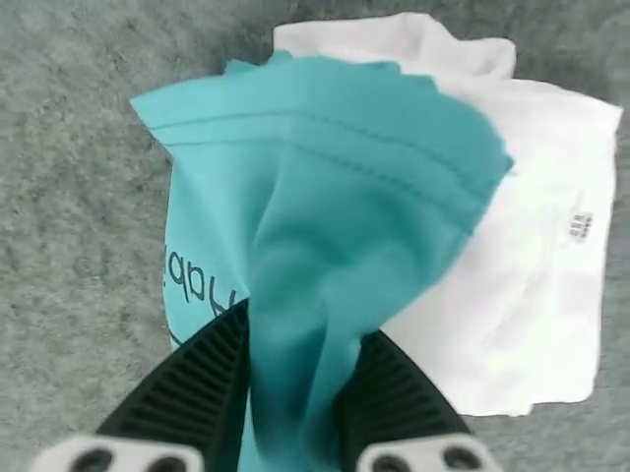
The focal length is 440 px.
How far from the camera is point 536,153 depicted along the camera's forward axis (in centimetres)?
18.3

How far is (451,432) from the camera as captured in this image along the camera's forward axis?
8.2cm

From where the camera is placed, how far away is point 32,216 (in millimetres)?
211

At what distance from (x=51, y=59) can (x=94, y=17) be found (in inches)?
1.08

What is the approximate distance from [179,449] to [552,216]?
18.0 cm

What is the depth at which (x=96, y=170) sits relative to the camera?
0.21m

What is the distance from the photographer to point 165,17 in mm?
195

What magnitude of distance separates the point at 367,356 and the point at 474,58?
14.1cm

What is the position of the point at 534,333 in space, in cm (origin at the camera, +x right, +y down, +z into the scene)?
(9.7, 4.5, 20.7)

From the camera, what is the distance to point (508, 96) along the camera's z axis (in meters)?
0.18

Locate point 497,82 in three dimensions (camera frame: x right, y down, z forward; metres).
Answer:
(0.071, -0.064, 0.183)

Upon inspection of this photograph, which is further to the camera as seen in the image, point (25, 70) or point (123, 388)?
point (123, 388)

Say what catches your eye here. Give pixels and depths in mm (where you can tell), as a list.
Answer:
- white shirt (536, 247): 198 mm
- teal shirt (325, 167)

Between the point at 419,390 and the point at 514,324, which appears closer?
the point at 419,390

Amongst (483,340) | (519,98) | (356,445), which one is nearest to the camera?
(356,445)

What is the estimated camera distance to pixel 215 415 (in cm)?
8.6

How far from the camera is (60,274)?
21.7cm

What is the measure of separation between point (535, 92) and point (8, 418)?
30.0 centimetres
